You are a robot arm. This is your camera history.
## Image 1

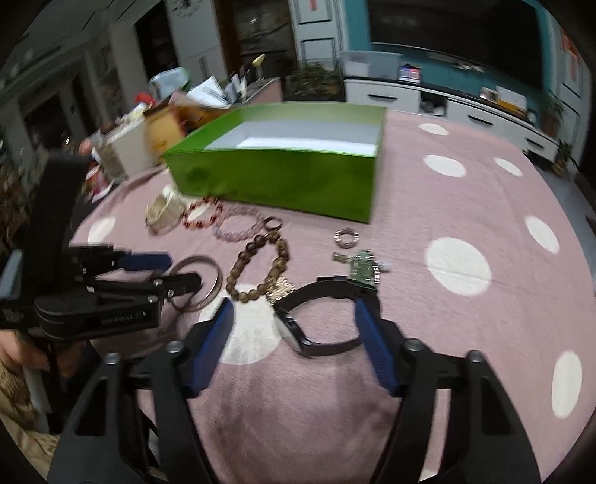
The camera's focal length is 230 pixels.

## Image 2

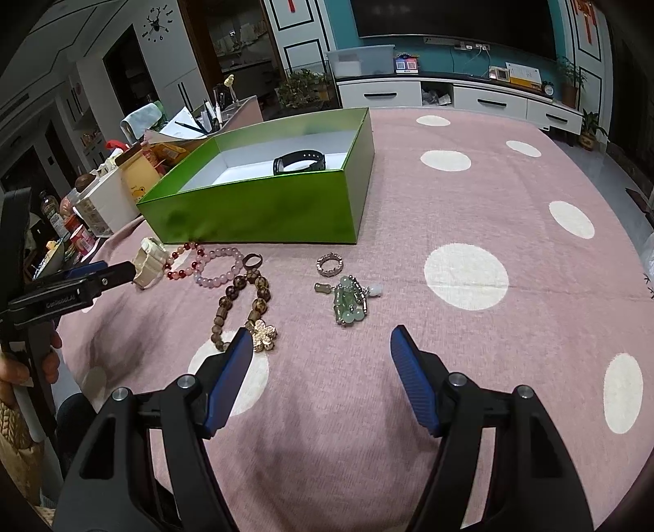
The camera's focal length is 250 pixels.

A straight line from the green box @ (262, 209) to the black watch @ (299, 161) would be 18.7cm long.
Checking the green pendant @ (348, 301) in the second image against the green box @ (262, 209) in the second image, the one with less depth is the green pendant.
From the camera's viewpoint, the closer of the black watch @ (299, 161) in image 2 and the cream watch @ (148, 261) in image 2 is the cream watch.
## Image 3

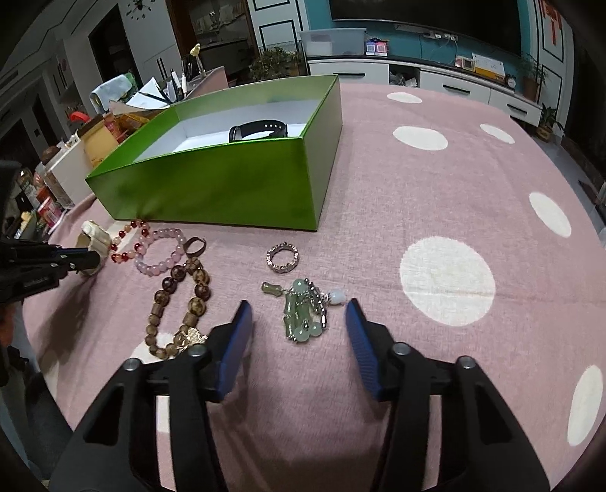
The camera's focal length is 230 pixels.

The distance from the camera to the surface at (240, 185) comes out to 15.0cm.
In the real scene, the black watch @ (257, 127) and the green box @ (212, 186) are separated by 16.2cm, point to point.
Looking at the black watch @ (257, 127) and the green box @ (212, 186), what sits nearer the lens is the green box.
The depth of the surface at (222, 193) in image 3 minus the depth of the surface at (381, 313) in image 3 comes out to 3.4cm.
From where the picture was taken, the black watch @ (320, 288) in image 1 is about 16.5cm away.
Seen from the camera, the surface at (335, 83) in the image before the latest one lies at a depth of 150.8cm.
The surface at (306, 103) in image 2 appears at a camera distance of 173.9cm.
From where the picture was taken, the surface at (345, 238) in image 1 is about 21.2cm away.
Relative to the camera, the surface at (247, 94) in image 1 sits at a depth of 46.0cm.
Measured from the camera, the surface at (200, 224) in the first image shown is 24.9cm away.
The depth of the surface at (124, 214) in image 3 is 22.1cm.
